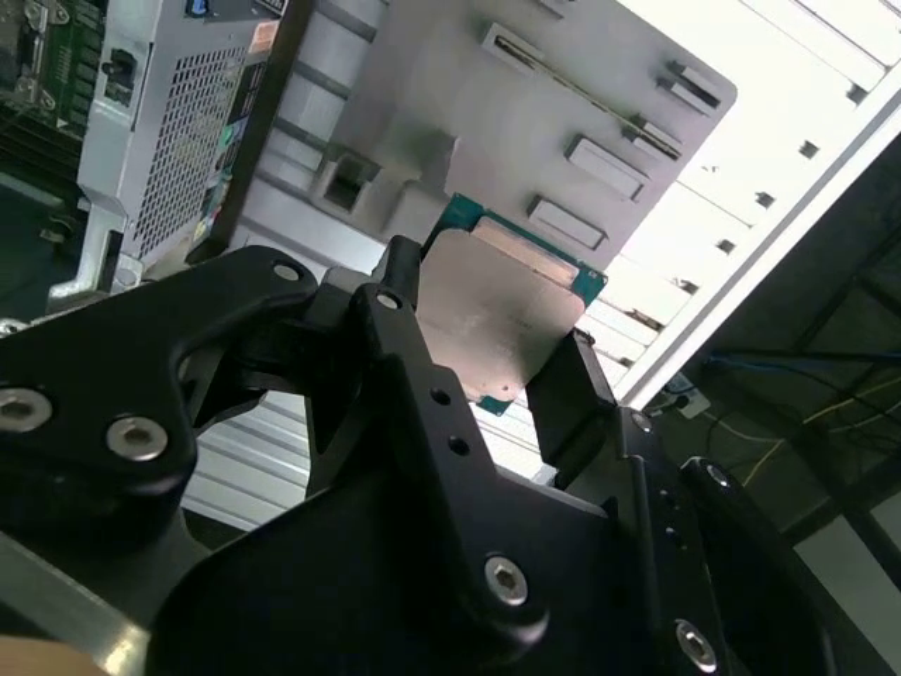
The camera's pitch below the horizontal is 58 degrees.
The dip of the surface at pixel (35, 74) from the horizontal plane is 4 degrees.
